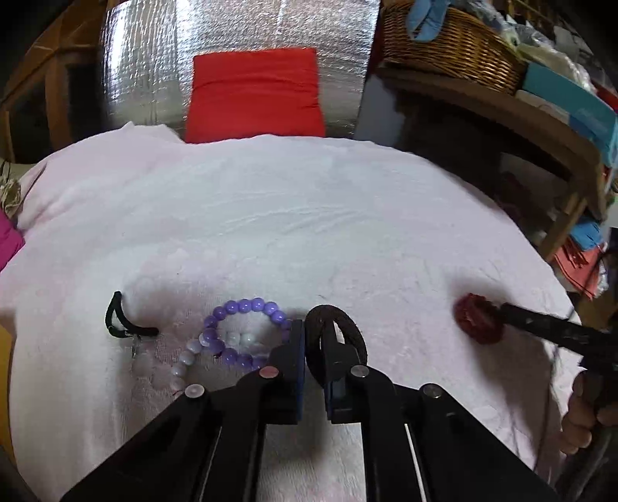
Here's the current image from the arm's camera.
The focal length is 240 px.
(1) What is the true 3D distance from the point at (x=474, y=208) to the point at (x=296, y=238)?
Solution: The distance from the point at (x=474, y=208) to the point at (x=296, y=238) is 35.0 centimeters.
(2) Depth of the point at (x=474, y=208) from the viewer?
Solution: The range from the camera to the point at (x=474, y=208) is 34.8 centimeters.
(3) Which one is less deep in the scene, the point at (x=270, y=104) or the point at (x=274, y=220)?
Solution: Of the point at (x=270, y=104) and the point at (x=274, y=220), the one in front from the camera's view is the point at (x=274, y=220).
